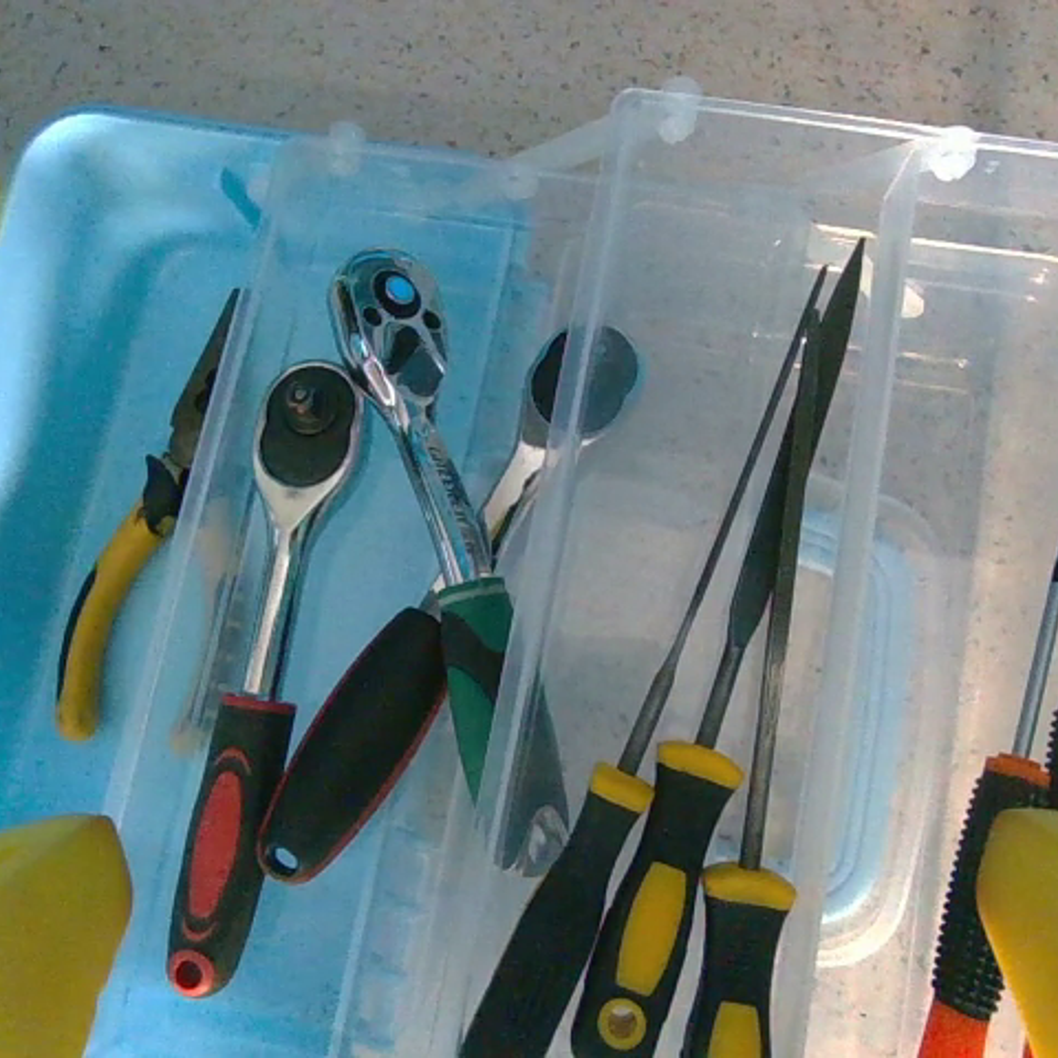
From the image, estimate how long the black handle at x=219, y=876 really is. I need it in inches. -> 2.6 inches
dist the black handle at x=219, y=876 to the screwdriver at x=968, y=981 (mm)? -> 153 millimetres
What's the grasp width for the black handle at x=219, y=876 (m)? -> 0.015 metres
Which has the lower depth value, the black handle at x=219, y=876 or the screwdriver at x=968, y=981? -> The screwdriver
